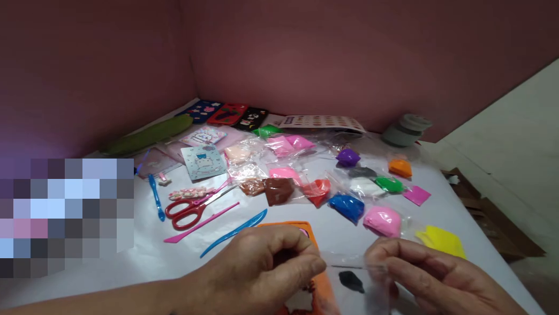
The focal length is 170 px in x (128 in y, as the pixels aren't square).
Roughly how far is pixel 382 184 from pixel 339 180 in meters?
0.093

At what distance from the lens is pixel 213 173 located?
30.3 centimetres

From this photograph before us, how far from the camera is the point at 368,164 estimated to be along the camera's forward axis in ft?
1.299

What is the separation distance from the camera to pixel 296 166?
13.99 inches

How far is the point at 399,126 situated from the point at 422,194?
228 mm

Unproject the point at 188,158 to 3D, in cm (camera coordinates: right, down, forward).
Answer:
(-16.7, 0.1, 30.7)

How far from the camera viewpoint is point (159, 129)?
0.342 meters

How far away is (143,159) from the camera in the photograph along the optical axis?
1.026 ft

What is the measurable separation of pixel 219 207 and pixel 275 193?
0.288ft

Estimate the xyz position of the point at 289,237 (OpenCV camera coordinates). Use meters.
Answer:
(0.008, 0.088, 0.151)

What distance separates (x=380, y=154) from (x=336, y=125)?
0.152 m

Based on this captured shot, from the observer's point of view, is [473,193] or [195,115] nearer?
[195,115]

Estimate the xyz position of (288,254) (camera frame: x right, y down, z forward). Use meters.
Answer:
(0.008, 0.122, 0.176)

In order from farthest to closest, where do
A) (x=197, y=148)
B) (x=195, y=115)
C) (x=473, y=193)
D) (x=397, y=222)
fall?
(x=473, y=193) → (x=195, y=115) → (x=197, y=148) → (x=397, y=222)

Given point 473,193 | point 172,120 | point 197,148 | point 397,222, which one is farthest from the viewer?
point 473,193

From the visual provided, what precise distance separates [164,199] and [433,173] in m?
0.557

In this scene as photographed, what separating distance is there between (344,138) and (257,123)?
9.59 inches

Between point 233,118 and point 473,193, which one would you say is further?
point 473,193

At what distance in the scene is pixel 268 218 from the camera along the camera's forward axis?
261 millimetres

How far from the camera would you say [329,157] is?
0.401 metres

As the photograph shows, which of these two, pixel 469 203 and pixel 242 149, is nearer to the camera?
pixel 242 149

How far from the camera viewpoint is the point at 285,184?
289 millimetres

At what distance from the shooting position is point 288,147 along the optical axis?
0.371 meters
